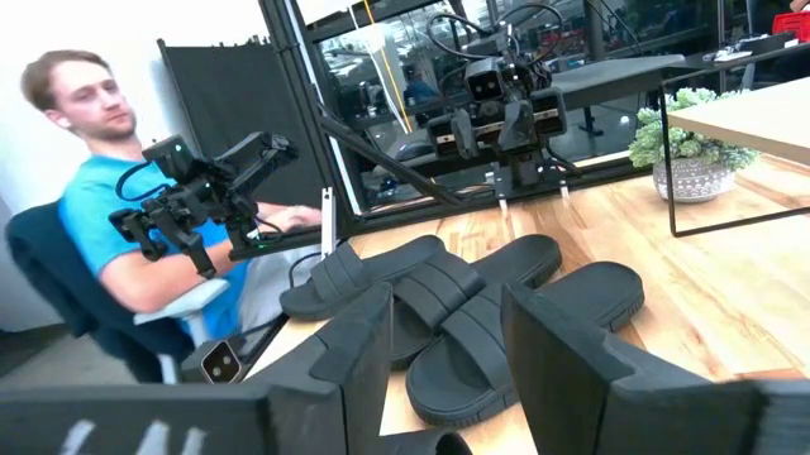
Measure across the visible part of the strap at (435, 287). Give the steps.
True size ≈ 7.2 cm
Opposite edges: (411, 308), (466, 263)
Apparent size = √((466 - 411)² + (308 - 263)²) = 71 px
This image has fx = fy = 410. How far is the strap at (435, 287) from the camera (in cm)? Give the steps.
Depth = focal length × true size / apparent size = 410 × 7.2 / 71 = 41.6 cm
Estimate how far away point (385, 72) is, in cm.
350.6
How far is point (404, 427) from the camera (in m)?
0.326
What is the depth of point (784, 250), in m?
0.406
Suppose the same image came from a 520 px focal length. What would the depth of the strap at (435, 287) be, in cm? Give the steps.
Depth = focal length × true size / apparent size = 520 × 7.2 / 71 = 52.7 cm
